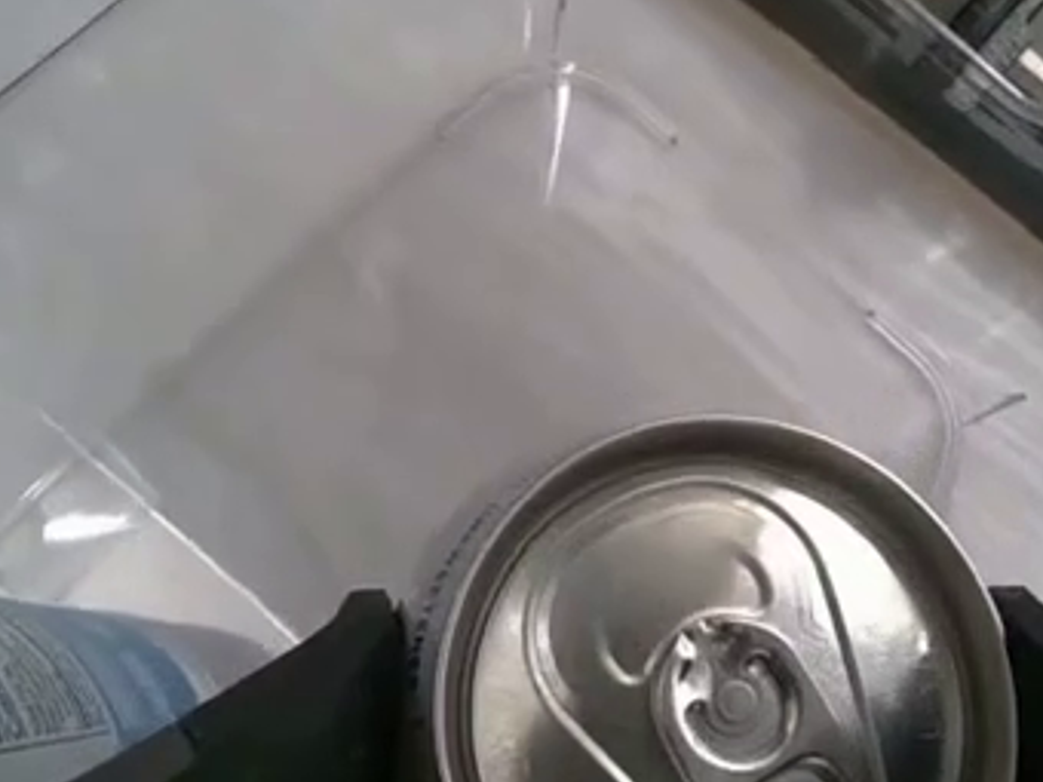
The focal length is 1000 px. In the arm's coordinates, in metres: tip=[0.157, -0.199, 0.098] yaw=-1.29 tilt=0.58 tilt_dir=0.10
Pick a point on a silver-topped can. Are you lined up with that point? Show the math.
Silver-topped can: pixel (713, 716)
Spot straight below the gripper: (695, 634)
Gap right in the image ≈ -0.003 m
Gap up in the image ≈ -0.008 m
Image right, in the arm's axes = (cos(yaw), sin(yaw)) = (cos(-1.29), sin(-1.29)) = (0.277, -0.961)
Image up, in the arm's axes = (-sin(yaw), cos(yaw)) = (0.961, 0.277)
Move = gap right · image right + gap up · image up = -0.003 · (0.277, -0.961) + (-0.008) · (0.961, 0.277) = (-0.009, 0.001) m
Target = tip + move = (0.157, -0.199) + (-0.009, 0.001) = (0.148, -0.198) m
Distance to move = √((-0.009)² + 0.001²) = 0.009 m
Lined up (within 0.02 m)? 0.009 < 0.02, so yes
